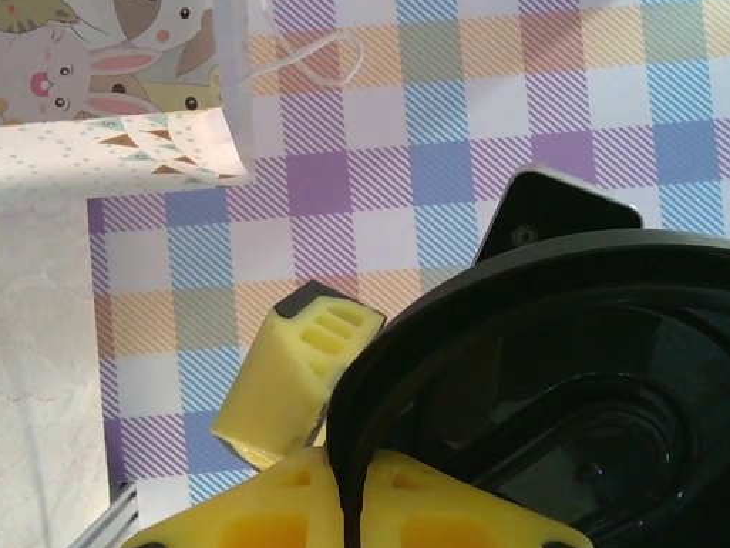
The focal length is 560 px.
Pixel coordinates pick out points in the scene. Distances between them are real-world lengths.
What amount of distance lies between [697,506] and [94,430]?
70.1 centimetres

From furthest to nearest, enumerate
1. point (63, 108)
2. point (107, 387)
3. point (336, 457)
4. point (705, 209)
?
1. point (705, 209)
2. point (107, 387)
3. point (63, 108)
4. point (336, 457)

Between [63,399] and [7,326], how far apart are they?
125mm

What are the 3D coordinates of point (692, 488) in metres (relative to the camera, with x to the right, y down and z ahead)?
(0.058, 0.038, 0.100)

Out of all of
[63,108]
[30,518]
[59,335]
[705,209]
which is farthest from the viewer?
[705,209]

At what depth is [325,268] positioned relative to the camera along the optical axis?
797mm

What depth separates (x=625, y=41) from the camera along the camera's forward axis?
818 millimetres

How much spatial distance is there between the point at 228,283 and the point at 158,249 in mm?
110

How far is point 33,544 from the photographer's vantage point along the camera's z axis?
51.7 centimetres

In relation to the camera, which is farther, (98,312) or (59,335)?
(98,312)

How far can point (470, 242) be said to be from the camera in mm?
809

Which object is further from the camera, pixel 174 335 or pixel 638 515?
pixel 174 335

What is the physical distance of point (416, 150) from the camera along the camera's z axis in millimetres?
805

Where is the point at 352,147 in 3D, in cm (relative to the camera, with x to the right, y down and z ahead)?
(-1.9, -18.2, 80.1)

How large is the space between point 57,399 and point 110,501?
202 mm

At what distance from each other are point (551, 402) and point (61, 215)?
66.4cm

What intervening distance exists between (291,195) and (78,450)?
0.419 metres

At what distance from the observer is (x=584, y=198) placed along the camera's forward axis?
7.17 inches

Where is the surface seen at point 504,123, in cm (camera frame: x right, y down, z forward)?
(20.1, -21.8, 81.1)

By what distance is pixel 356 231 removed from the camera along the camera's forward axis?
2.627 feet

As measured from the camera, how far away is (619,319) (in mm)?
87

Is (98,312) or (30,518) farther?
(98,312)

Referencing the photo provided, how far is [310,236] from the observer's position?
0.796 metres
